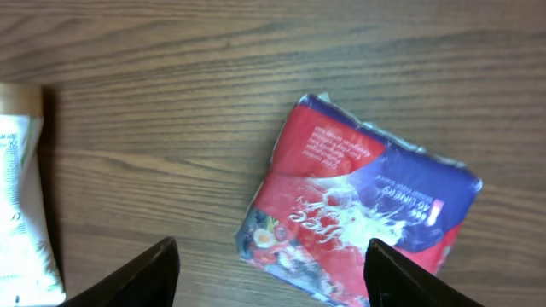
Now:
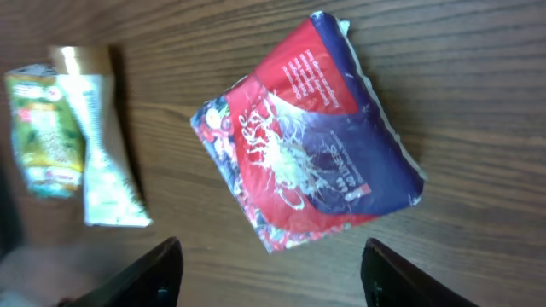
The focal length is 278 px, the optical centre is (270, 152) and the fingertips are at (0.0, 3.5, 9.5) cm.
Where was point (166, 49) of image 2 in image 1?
[115, 95]
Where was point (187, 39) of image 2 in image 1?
[141, 86]
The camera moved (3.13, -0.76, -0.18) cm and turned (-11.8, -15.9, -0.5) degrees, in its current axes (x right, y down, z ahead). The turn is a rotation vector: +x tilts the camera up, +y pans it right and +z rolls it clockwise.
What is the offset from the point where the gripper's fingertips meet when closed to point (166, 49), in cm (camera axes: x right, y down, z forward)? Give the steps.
Match in image 1: (115, 95)
Lens distortion: small
Corrected for the turn = (115, 95) rotated by (11.8, 15.9, 0.5) degrees = (199, 40)
Parallax in x = 199 − 166 = 33 px
Pixels from centre = 199 − 270 = -71 px
Depth = (focal length × move right − pixels from centre × move ahead) ÷ parallax = (278 × 3.13 − (-71) × (-0.18)) ÷ 33 = (870.14 − 12.78) ÷ 33 = 857.36 ÷ 33 = 26.0 cm
Right of the camera = (x − centre x) × depth ÷ focal length = (166 − 270) × 26.0 ÷ 278 = -9.7 cm
Down from the camera = (y − centre y) × depth ÷ focal length = (49 − 152) × 26.0 ÷ 278 = -9.6 cm
Offset = (right, down, depth) − fingertips = (-9.7, -9.6, 26.0) − (0.0, 3.5, 9.5) = (-9.7, -13.1, 16.5) cm
Is that point where the fingertips would close? no
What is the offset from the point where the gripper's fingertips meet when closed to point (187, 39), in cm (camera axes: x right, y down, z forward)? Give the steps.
Match in image 1: (141, 86)
Lens distortion: small
Corrected for the turn = (141, 86) rotated by (11.8, 15.9, 0.5) degrees = (221, 29)
Parallax in x = 221 − 187 = 34 px
Pixels from centre = 221 − 270 = -49 px
Depth = (focal length × move right − pixels from centre × move ahead) ÷ parallax = (278 × 3.13 − (-49) × (-0.18)) ÷ 34 = (870.14 − 8.82) ÷ 34 = 861.32 ÷ 34 = 25.3 cm
Right of the camera = (x − centre x) × depth ÷ focal length = (187 − 270) × 25.3 ÷ 278 = -7.6 cm
Down from the camera = (y − centre y) × depth ÷ focal length = (39 − 152) × 25.3 ÷ 278 = -10.3 cm
Offset = (right, down, depth) − fingertips = (-7.6, -10.3, 25.3) − (0.0, 3.5, 9.5) = (-7.6, -13.8, 15.8) cm
Is that point where the fingertips would close? no
